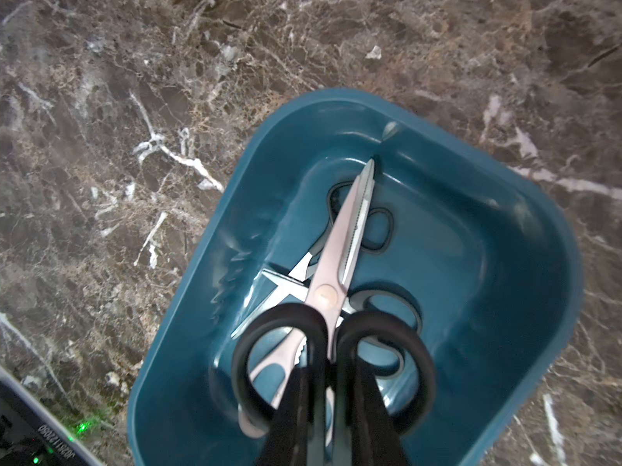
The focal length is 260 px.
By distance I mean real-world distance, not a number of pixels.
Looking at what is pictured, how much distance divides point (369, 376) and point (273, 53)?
0.207 metres

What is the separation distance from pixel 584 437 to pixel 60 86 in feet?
1.569

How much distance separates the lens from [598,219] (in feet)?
0.494

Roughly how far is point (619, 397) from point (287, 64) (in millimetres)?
297

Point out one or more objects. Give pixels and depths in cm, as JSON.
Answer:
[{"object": "box", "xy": [524, 258], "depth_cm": 12.6}]

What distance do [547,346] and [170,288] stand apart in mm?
251

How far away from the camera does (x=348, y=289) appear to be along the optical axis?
0.607 ft

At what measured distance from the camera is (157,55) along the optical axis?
22.0 centimetres

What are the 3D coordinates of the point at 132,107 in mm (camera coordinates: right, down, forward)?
(-151, -100, 229)

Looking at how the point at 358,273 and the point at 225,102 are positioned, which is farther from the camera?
the point at 225,102

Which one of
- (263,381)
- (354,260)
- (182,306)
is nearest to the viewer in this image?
(182,306)

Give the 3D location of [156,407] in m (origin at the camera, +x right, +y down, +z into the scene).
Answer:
(-0.100, 0.106, 0.175)

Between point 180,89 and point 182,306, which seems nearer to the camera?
point 182,306

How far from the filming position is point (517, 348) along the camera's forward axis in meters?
0.119

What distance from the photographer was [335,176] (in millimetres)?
182

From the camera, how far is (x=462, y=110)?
0.166m

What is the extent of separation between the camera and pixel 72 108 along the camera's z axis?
24.5 centimetres

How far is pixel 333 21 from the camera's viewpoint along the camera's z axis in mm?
184
